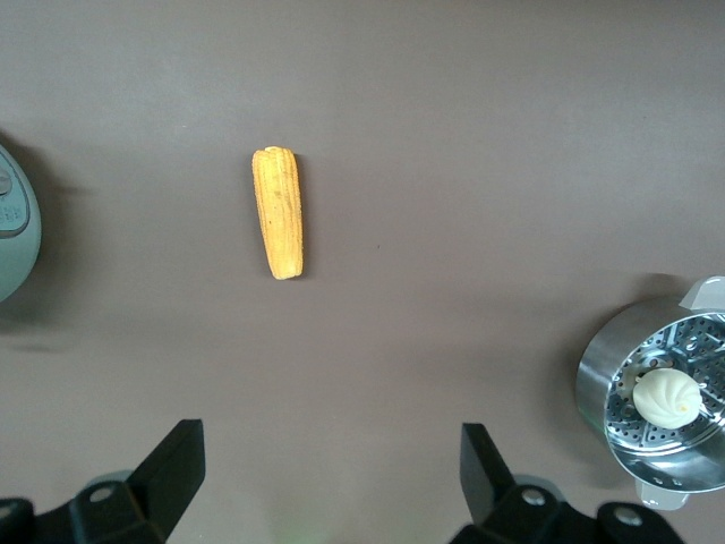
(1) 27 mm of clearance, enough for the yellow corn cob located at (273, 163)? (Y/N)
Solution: N
